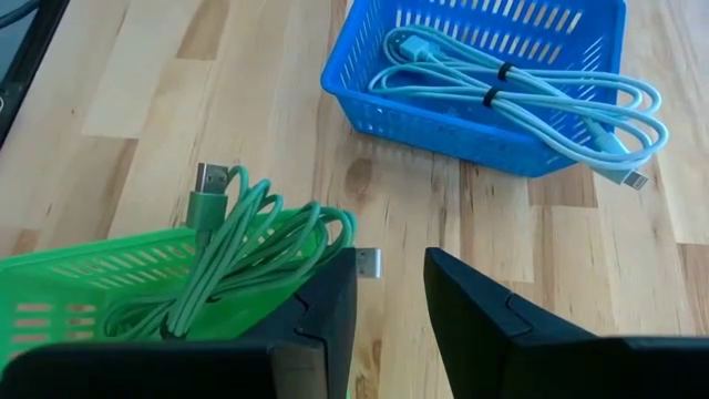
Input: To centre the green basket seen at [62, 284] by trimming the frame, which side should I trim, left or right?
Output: right
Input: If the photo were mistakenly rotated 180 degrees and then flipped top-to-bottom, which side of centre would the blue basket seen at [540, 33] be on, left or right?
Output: left
